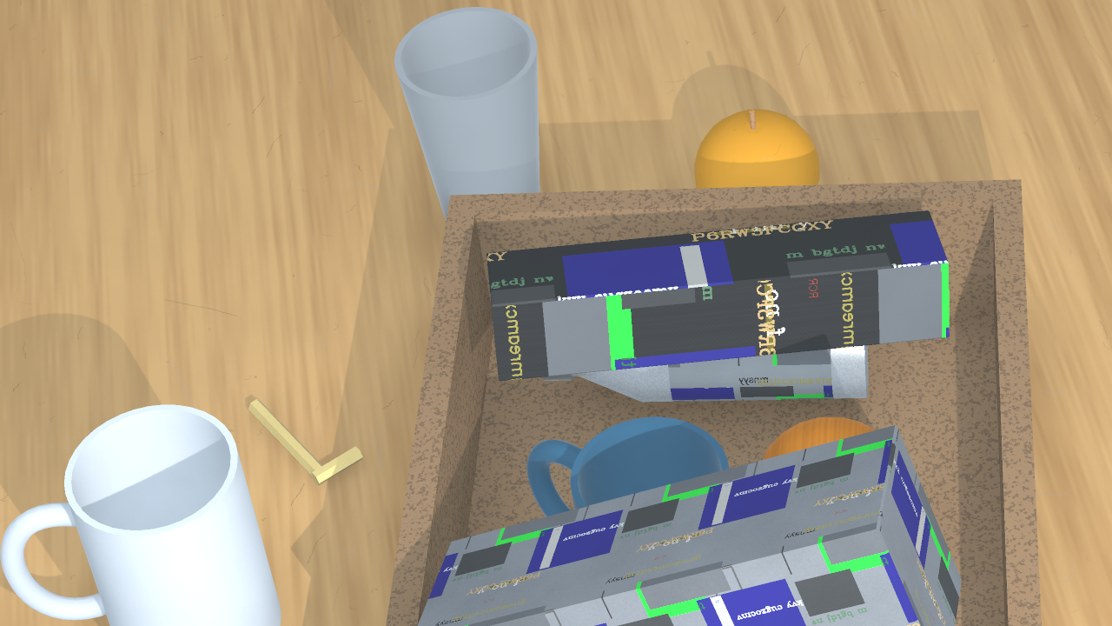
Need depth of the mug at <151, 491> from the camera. about 4ft
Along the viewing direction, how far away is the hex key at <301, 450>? about 4ft
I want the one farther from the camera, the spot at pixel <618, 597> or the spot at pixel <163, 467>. the spot at pixel <163, 467>
